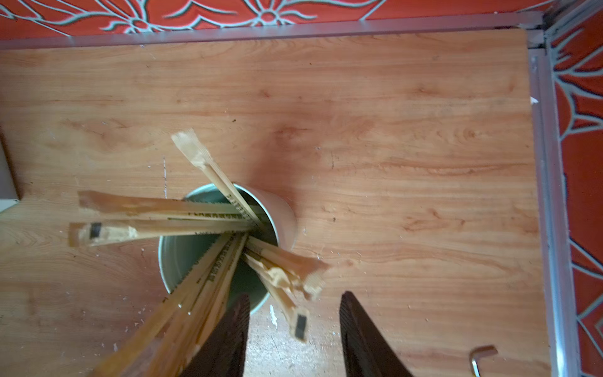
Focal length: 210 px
Input: Check whether the distance from the camera to the spot at (166,33) exceeds 60 centimeters.
Output: no
Input: Check whether the distance from the camera to the spot at (340,70) exceeds 20 centimeters.
Output: yes
Input: Check whether the distance from the camera to the spot at (377,351) exceeds 4 centimeters.
Output: yes
Input: Check whether the distance from the camera to the spot at (351,12) exceeds 61 centimeters.
Output: no
